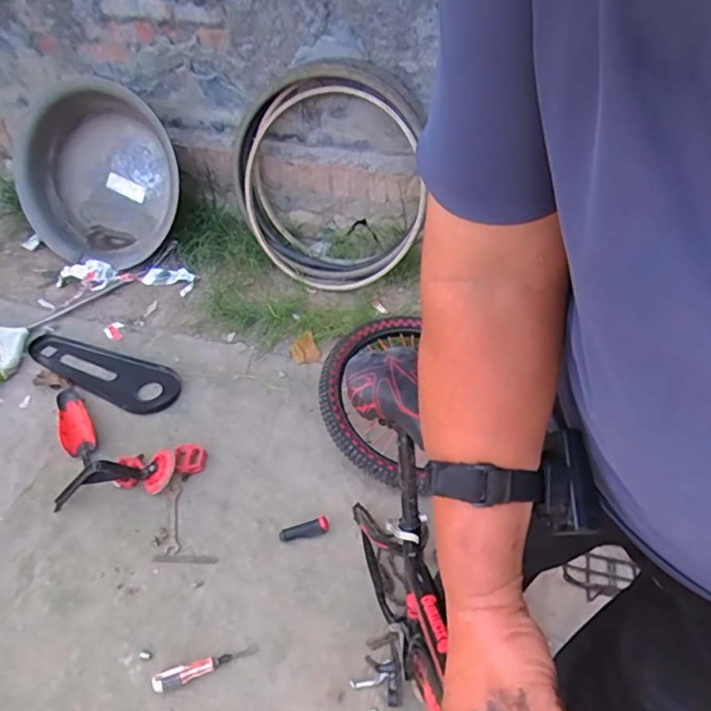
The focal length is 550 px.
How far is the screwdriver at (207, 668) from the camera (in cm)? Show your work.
Edges: (152, 687), (254, 646)
Actual size across the line of sight ≈ 21.2 cm
Size in pixels = sqrt((254 - 152)^2 + (687 - 646)^2) = 110 px
Distance = focal length * actual size / size in pixels = 550 * 21.2 / 110 = 106.0 cm
